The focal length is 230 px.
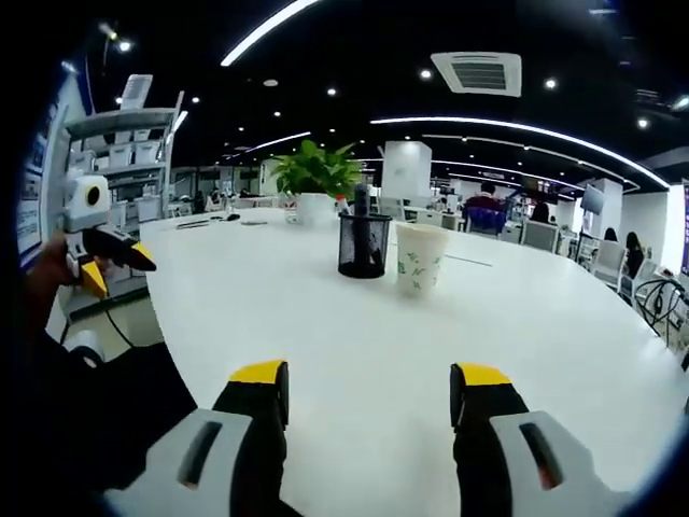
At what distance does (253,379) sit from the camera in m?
0.080

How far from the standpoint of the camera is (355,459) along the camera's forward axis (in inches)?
3.63

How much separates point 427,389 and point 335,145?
583.3 cm

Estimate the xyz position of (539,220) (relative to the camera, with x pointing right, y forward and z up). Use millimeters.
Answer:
(2153, 2129, 528)

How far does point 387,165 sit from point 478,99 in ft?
9.000

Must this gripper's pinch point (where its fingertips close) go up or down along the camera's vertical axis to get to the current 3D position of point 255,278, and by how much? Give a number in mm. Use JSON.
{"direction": "up", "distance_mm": 32}

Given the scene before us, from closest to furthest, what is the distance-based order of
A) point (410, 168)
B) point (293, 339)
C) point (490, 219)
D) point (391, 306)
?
point (293, 339)
point (391, 306)
point (490, 219)
point (410, 168)

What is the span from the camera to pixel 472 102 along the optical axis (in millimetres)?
2691

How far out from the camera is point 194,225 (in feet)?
2.599

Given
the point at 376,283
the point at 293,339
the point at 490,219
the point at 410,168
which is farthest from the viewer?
the point at 410,168

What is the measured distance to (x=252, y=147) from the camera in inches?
195.10

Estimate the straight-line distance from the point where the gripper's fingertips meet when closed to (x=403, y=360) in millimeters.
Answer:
68

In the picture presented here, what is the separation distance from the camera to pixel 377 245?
1.166 feet

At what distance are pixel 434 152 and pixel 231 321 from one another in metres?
6.003

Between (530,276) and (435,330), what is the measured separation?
0.401 metres

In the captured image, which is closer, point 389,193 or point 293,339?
point 293,339

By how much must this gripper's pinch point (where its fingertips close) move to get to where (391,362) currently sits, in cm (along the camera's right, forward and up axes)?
(1.3, 5.4, -2.9)

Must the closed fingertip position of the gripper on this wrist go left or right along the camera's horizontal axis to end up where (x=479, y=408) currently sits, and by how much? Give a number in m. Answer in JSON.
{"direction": "right", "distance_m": 0.031}

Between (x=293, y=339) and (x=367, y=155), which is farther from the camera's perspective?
(x=367, y=155)

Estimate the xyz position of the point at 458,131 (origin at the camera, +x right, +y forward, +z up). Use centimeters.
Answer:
(214.8, 422.1, 298.7)

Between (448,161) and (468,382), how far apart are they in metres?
6.059

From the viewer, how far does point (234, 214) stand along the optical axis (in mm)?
1024

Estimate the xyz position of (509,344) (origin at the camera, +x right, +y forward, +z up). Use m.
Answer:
(0.161, 0.202, -0.089)

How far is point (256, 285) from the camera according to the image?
0.993ft

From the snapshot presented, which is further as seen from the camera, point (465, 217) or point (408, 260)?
point (465, 217)

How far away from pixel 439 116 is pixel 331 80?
80.05 inches

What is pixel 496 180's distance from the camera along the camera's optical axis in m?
4.800
